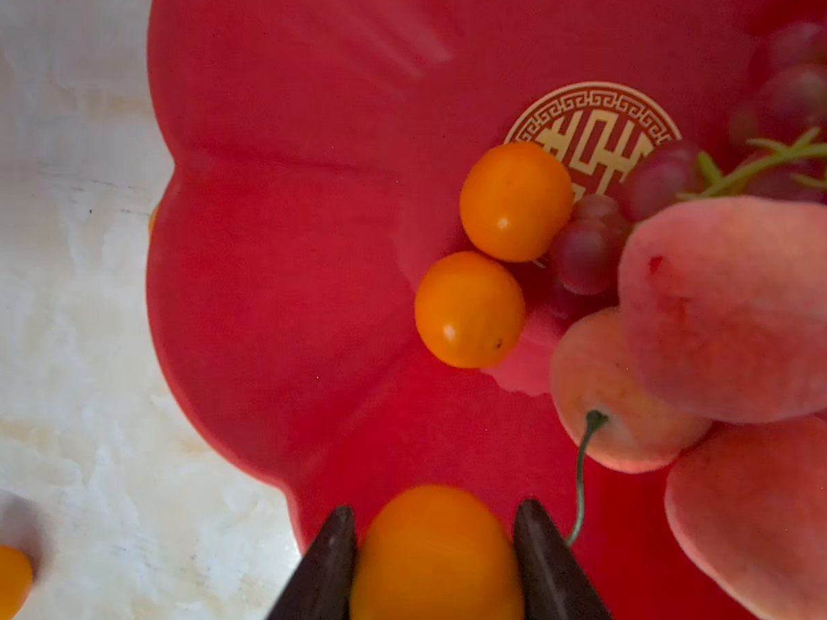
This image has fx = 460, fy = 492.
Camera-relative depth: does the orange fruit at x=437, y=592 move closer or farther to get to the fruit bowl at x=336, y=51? farther
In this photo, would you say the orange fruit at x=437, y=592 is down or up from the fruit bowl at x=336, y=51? down
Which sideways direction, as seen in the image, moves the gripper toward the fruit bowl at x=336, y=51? left
